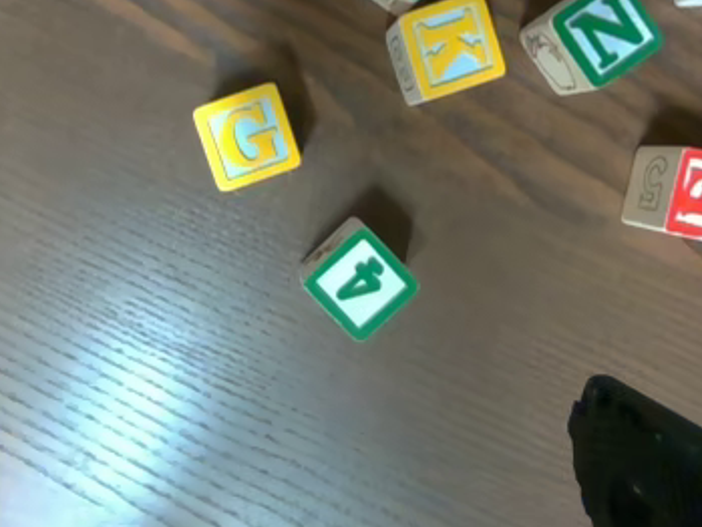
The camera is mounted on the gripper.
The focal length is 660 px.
If this photo were flipped horizontally, which side of the green-edged block at (x=363, y=284) would the yellow cube at (x=242, y=121) appear on, left or right?
Right

In a Ken Burns effect going from the yellow cube at (x=242, y=121) to the green-edged block at (x=363, y=284), does the view drift right or left?
Right

